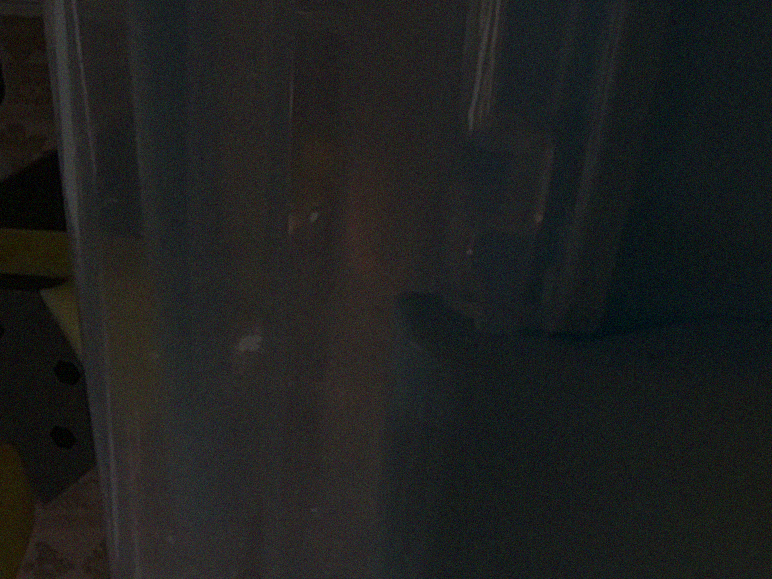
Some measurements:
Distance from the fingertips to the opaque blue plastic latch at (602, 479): 0.03 meters.
